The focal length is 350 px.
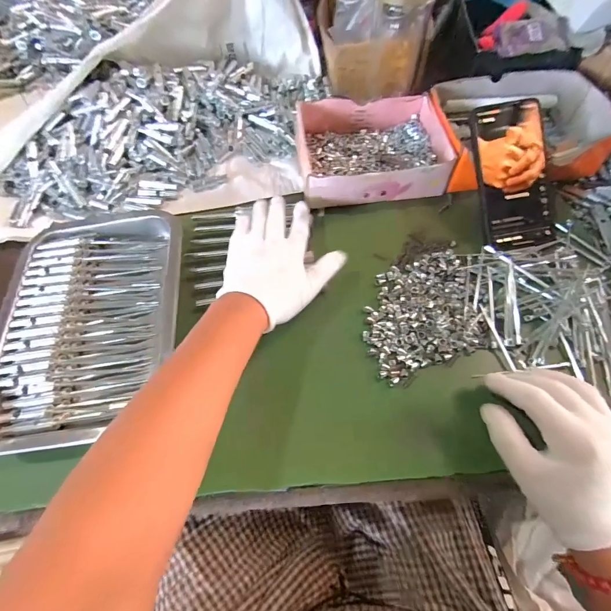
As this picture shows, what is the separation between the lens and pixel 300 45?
55.8 cm

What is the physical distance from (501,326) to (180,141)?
0.474 metres

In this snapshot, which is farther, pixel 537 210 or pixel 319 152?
pixel 319 152

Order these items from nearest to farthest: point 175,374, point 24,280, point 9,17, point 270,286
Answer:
point 175,374 → point 270,286 → point 24,280 → point 9,17

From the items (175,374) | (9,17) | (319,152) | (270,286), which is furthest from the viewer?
(9,17)

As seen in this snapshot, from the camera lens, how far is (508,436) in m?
0.268

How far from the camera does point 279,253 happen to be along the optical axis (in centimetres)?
37.2

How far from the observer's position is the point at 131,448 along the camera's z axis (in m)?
0.219

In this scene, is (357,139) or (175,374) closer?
(175,374)

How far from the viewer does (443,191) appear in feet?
1.438

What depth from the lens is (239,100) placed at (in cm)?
52.2

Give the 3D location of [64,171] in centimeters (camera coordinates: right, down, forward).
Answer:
(-32.4, -17.9, 46.7)

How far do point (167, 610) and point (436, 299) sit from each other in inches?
17.00

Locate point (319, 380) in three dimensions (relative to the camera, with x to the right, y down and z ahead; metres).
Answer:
(0.013, 0.074, 0.343)

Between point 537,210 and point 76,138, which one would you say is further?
point 76,138

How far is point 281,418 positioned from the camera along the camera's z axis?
329mm

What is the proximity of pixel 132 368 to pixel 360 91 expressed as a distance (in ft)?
1.579

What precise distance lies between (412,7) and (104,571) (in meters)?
0.552

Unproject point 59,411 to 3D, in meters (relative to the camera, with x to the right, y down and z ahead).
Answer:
(-0.235, 0.101, 0.333)

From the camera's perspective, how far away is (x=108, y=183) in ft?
1.534

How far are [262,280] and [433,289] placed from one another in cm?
18.3

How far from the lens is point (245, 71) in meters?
0.569

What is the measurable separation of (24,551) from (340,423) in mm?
234
